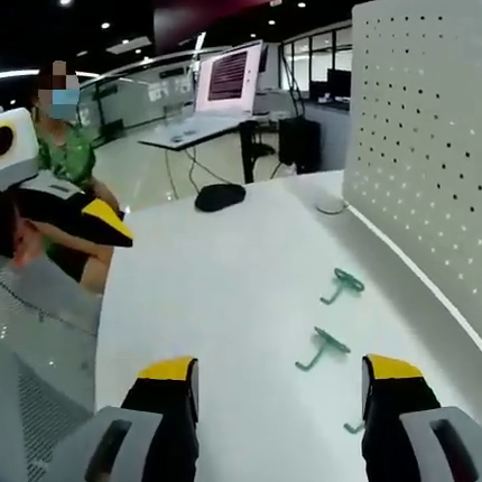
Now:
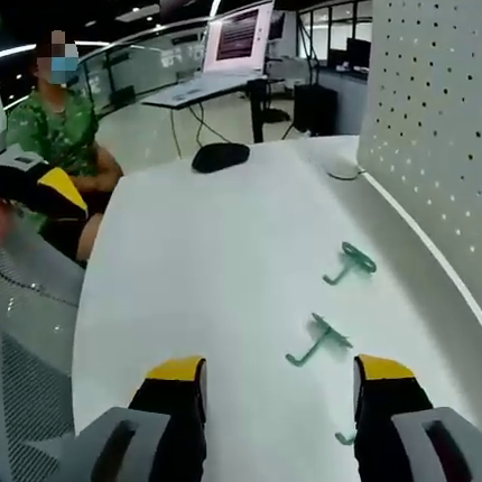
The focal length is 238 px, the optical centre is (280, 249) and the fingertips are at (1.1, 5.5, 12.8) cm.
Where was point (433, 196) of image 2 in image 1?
[410, 222]
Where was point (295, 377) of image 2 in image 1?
[301, 382]
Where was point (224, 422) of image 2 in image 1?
[231, 424]
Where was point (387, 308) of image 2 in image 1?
[377, 320]
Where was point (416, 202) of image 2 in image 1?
[396, 229]
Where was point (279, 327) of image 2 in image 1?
[286, 341]
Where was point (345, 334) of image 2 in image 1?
[344, 342]
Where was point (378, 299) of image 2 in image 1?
[369, 314]
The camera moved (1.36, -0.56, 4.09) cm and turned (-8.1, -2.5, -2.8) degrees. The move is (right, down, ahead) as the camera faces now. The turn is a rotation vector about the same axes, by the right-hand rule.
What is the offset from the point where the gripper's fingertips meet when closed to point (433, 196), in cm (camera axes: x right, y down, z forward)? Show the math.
In image 1: (410, 222)
Lens distortion: too large to triangulate
Depth ≈ 22.7 cm
Right of the camera ≈ 17.5 cm
Down from the camera ≈ -6.1 cm
Offset = (right, down, depth) - fingertips = (17.5, -6.1, 22.7) - (1.1, 5.5, 12.8) = (16.4, -11.6, 9.9) cm
Between the fingers? no
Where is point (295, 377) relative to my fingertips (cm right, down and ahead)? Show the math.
In image 1: (301, 382)
Lens distortion: too large to triangulate
Depth ≈ 16.4 cm
Right of the camera ≈ 1.1 cm
Down from the camera ≈ 9.8 cm
Offset = (right, down, depth) - fingertips = (1.1, 9.8, 16.4) - (1.1, 5.5, 12.8) = (0.0, 4.3, 3.6) cm
Between the fingers? no
